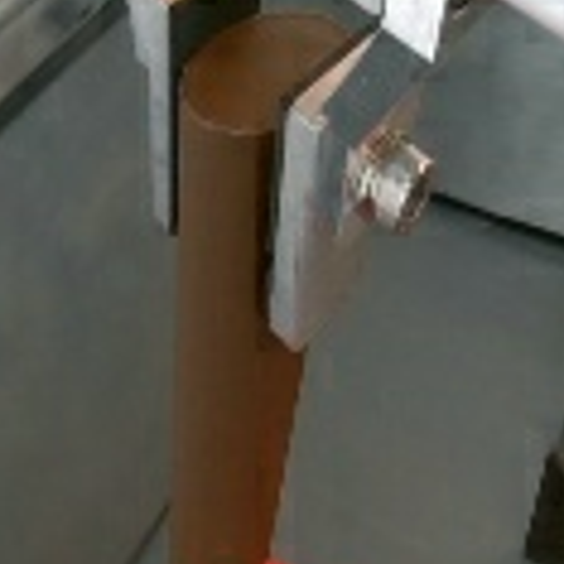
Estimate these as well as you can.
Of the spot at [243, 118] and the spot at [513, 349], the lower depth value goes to the spot at [243, 118].
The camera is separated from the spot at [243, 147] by 13 centimetres.
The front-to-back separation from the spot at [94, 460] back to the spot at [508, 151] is 18 centimetres.
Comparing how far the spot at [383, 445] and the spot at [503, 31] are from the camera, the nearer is the spot at [383, 445].
